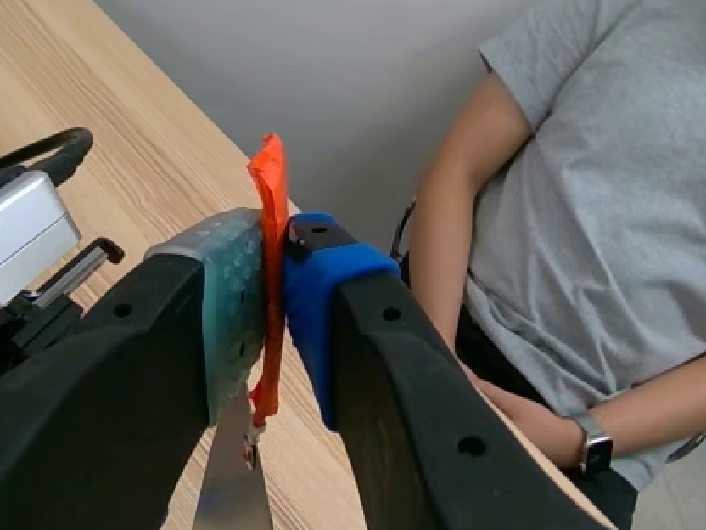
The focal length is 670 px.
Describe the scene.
A black gripper with one translucent teal fingertip and one blue fingertip pinches a thin orange item above a light wood-grain table. To the right, a person in a grey T-shirt sits with their arms lowered. Part of a silver and black device with a black cable shows at the left edge, and a plain grey wall is behind.

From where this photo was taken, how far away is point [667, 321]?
~78.7 centimeters

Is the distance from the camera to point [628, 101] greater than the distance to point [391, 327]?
yes

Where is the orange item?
Between the gripper's two fingertips

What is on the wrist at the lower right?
It is a watch with a dark rectangular face and a light-coloured band.

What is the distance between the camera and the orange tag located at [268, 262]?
~12.4 centimeters

